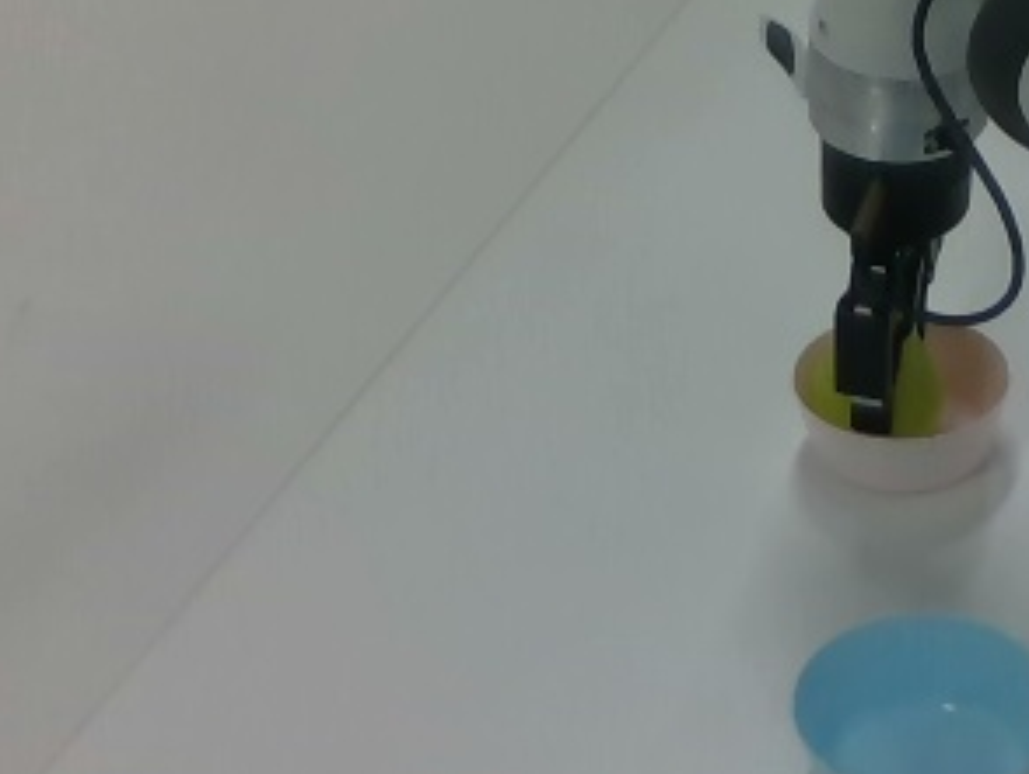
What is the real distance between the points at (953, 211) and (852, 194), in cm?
5.1
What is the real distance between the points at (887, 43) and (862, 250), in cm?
12.3
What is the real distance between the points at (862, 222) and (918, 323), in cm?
14.0
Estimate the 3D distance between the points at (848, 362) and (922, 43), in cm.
17.3
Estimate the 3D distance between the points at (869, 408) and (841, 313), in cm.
7.8
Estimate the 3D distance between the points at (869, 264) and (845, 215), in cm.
2.8
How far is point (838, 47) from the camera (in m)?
0.961
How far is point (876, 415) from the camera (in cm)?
108.8
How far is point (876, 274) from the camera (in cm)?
104.2
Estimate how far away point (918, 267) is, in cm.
105.6
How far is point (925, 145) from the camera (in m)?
0.982
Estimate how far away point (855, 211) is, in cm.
102.2
